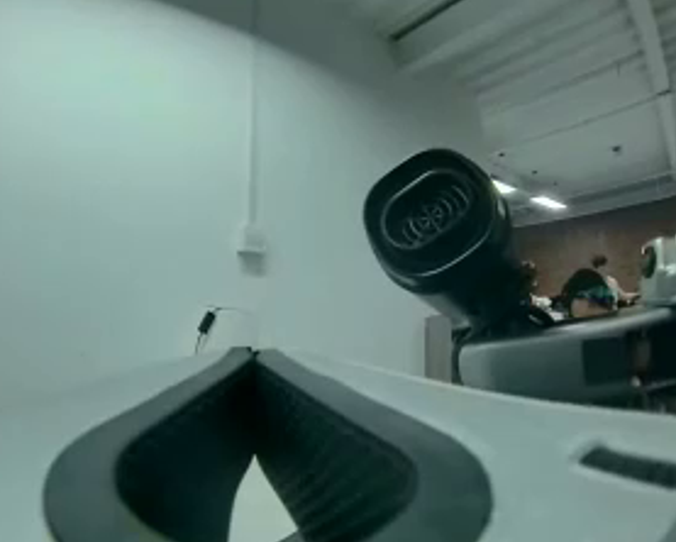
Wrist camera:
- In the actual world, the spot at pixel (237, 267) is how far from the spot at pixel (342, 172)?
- 0.66 m
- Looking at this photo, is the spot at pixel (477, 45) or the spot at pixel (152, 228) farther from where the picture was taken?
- the spot at pixel (477, 45)
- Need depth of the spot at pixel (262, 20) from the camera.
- 1.30 m
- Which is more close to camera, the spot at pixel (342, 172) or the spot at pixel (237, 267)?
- the spot at pixel (237, 267)
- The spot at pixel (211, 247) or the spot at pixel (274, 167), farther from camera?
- the spot at pixel (274, 167)
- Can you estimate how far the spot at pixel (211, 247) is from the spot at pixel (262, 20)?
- 1.01 m
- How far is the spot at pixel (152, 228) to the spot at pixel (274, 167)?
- 0.52 m
